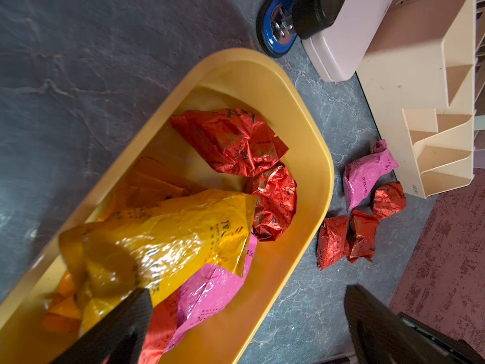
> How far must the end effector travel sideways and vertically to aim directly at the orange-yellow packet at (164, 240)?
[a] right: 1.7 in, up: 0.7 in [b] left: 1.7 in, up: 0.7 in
b
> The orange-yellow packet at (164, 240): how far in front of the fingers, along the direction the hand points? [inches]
0.7 in
